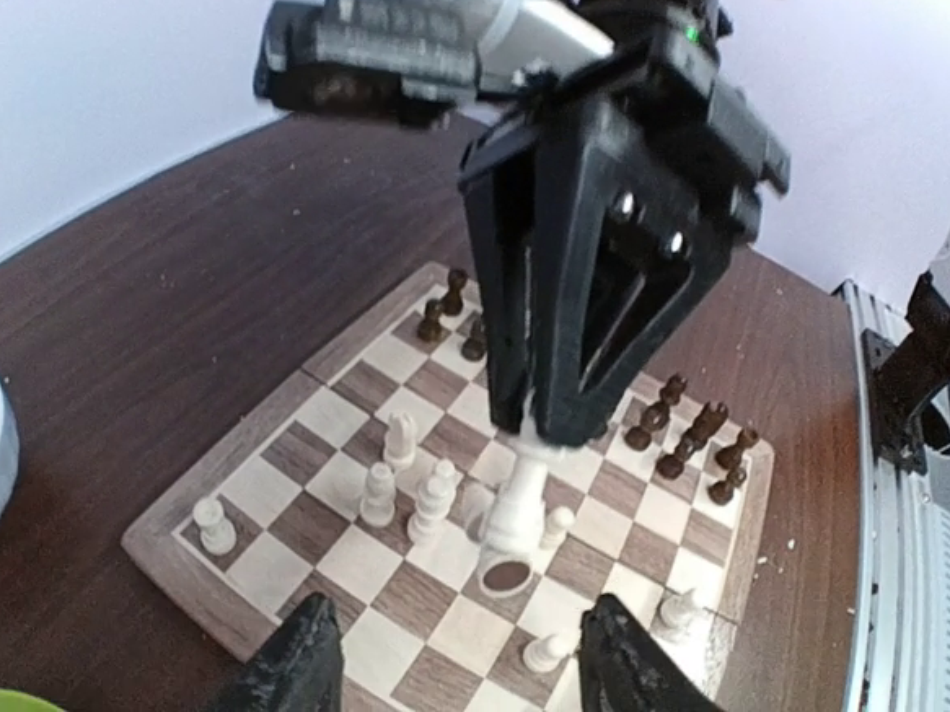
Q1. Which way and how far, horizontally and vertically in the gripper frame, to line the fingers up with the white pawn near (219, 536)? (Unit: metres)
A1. 0.109 metres to the left and 0.087 metres down

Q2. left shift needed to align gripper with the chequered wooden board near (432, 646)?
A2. yes

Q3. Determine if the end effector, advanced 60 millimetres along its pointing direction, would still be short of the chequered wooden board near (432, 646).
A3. yes

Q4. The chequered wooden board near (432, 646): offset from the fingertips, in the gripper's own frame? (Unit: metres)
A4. 0.013 metres to the left, 0.127 metres down and 0.078 metres forward

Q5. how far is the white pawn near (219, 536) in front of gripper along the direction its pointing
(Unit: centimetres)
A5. 10.0 centimetres

